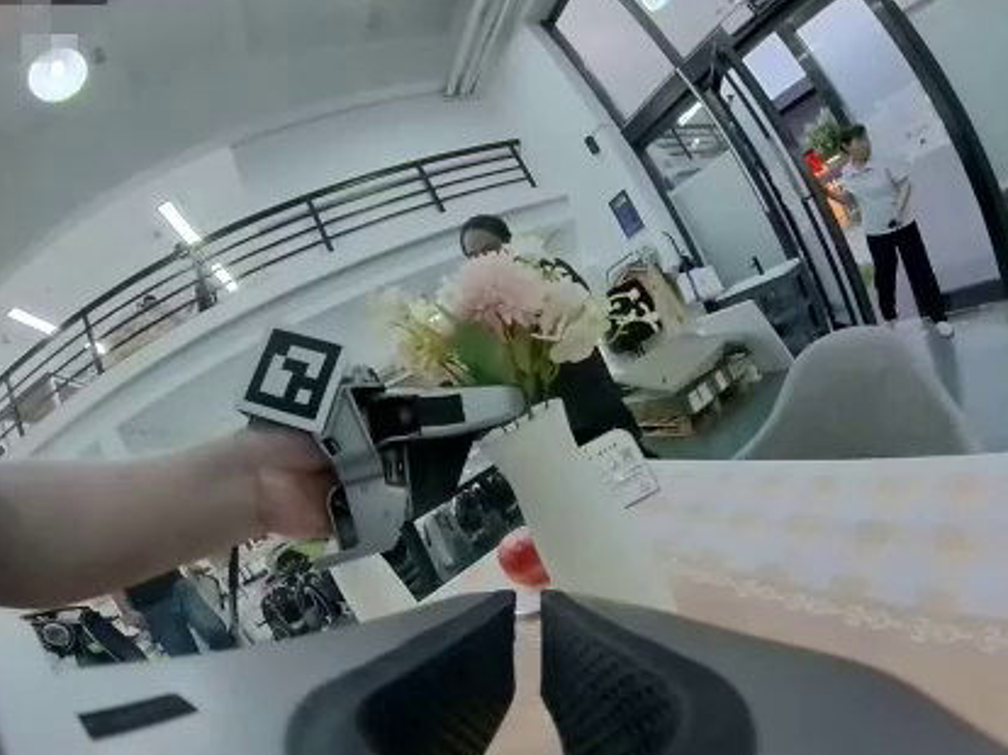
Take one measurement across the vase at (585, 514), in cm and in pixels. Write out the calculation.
Real size ≈ 7.6 cm
Edges: (534, 541), (614, 500)
Size in pixels = sqrt((614 - 534)^2 + (541 - 500)^2) = 90 px
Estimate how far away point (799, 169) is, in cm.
217.7
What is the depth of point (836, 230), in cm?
217.7
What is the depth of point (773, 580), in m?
0.280
